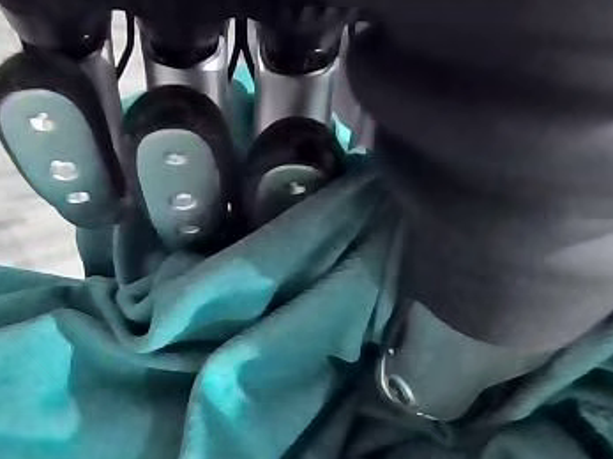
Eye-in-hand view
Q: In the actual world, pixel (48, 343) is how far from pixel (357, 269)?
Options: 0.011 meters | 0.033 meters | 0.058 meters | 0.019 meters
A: 0.058 meters
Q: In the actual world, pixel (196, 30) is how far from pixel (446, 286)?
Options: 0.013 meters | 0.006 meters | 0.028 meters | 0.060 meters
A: 0.060 meters
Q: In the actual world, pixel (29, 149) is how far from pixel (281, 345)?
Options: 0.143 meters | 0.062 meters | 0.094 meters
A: 0.062 meters
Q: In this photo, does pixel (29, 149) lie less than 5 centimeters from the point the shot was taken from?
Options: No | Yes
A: No
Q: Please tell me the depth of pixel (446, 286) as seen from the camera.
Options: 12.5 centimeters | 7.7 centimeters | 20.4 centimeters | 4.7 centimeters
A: 7.7 centimeters
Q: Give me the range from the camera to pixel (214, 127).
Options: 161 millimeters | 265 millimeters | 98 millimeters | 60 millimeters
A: 98 millimeters
